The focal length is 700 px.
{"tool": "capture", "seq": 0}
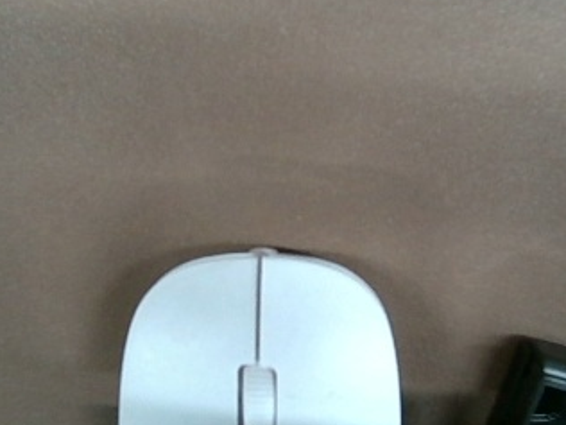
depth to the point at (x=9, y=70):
14.0 cm.
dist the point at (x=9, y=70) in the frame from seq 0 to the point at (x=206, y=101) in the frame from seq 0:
4.1 cm.
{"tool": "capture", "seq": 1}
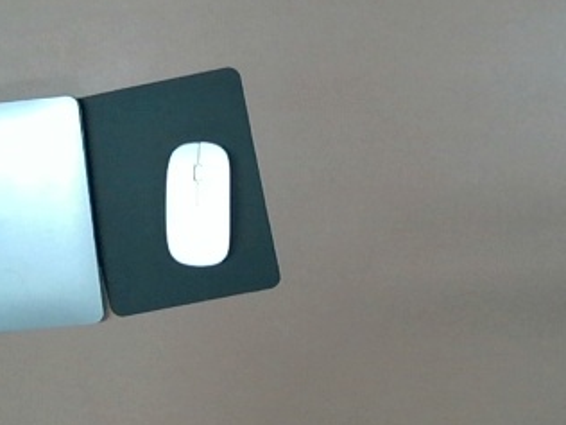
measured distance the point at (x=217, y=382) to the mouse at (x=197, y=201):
17.7 cm.
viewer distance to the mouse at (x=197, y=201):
62.9 cm.
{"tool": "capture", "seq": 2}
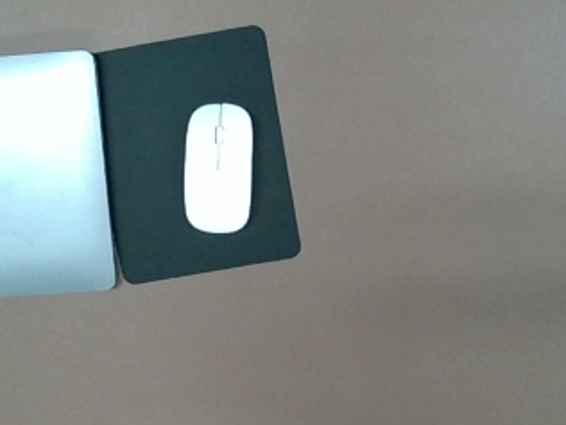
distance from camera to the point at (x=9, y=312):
63.4 cm.
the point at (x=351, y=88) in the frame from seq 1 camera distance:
63.7 cm.
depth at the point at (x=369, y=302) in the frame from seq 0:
13.4 cm.
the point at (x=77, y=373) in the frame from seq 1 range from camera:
66.4 cm.
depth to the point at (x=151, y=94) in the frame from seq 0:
14.0 cm.
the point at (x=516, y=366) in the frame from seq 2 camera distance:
64.5 cm.
